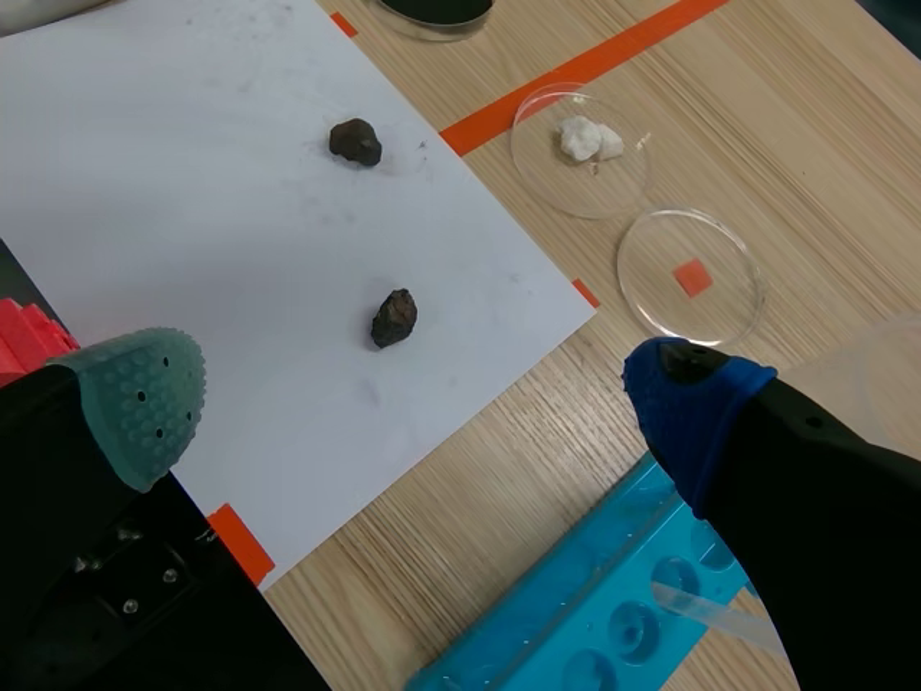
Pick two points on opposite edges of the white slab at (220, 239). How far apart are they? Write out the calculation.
Physical span ≈ 20.6 cm
Opposite edges: (102, 339), (396, 94)
Span in the image = √((396 − 102)² + (339 − 94)²) = 383 px
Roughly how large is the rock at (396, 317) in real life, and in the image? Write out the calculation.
Physical span ≈ 2.9 cm
Opposite edges: (379, 348), (409, 295)
Span in the image = √((409 − 379)² + (348 − 295)²) = 61 px
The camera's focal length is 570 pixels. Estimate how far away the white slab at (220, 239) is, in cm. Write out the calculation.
Depth = focal length × physical span ÷ span in the image = 570 × 20.6 ÷ 383 = 30.7 cm
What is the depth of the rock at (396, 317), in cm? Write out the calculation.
Depth = focal length × physical span ÷ span in the image = 570 × 2.9 ÷ 61 = 27.1 cm
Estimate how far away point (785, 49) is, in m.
0.421
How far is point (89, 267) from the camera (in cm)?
26.2
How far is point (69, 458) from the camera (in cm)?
7.9
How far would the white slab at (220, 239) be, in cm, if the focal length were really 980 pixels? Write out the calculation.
Depth = focal length × physical span ÷ span in the image = 980 × 20.6 ÷ 383 = 52.7 cm
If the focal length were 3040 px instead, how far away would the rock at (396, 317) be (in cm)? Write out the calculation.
Depth = focal length × physical span ÷ span in the image = 3040 × 2.9 ÷ 61 = 144.5 cm
